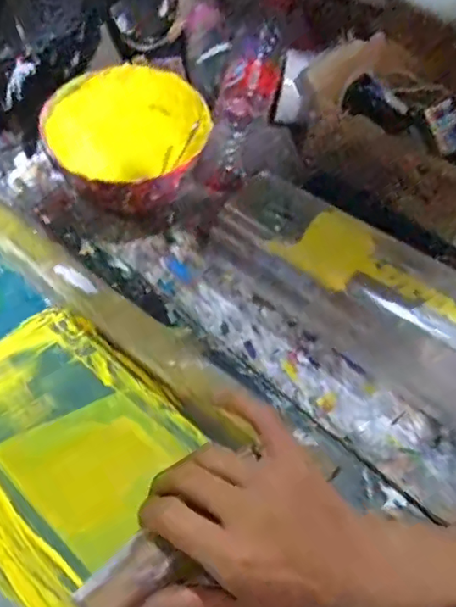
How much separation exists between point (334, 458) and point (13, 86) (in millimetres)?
541

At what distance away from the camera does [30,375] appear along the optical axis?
1.543ft

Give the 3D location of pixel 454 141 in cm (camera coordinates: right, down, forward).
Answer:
(24.8, -17.4, 67.6)

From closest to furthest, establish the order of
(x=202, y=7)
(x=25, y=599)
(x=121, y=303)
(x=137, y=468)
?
1. (x=25, y=599)
2. (x=137, y=468)
3. (x=121, y=303)
4. (x=202, y=7)

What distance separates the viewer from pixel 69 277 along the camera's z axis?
1.614 ft

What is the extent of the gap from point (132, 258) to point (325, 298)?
0.21 meters

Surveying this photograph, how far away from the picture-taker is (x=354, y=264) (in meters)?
0.60

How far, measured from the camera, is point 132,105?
2.160 feet

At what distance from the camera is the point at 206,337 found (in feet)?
1.81

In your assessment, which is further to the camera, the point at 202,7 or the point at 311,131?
the point at 202,7

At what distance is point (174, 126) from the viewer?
654mm

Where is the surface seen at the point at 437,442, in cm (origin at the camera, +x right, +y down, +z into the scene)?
(18.3, 12.6, 50.2)

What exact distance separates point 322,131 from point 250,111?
0.09 metres

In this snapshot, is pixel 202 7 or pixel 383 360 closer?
pixel 383 360

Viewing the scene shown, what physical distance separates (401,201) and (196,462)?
0.43m

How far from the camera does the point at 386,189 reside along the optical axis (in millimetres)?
641

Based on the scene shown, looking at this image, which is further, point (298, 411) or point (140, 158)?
point (140, 158)

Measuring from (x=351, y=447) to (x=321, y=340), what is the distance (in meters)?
0.10

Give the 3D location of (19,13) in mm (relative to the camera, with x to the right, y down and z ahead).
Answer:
(-221, -298, 606)

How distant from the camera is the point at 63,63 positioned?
27.63 inches

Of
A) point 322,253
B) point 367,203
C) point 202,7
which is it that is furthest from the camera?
point 202,7

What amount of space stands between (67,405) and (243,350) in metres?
0.18

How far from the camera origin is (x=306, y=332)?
55.7 cm
